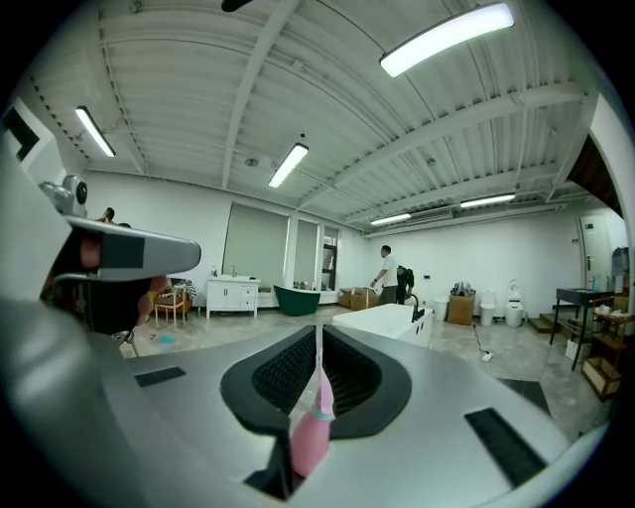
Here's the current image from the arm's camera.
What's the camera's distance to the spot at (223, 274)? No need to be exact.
3.0 m
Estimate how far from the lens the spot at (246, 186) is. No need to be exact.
3.1 m
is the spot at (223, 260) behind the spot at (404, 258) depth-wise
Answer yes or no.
No
